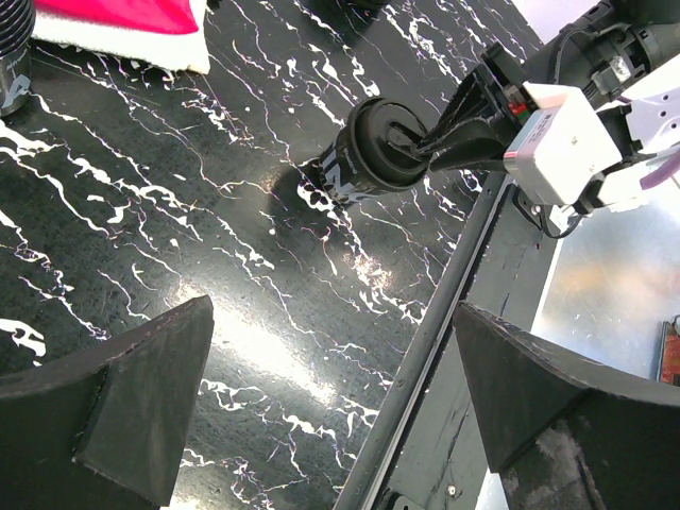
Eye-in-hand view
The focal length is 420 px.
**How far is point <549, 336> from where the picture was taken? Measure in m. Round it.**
0.58 m.

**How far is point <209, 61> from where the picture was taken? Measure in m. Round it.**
0.40 m.

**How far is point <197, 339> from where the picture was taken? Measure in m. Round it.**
0.13 m.

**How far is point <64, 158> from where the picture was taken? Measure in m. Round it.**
0.32 m.

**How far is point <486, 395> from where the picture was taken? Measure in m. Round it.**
0.12 m.

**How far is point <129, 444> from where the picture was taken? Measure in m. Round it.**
0.09 m.

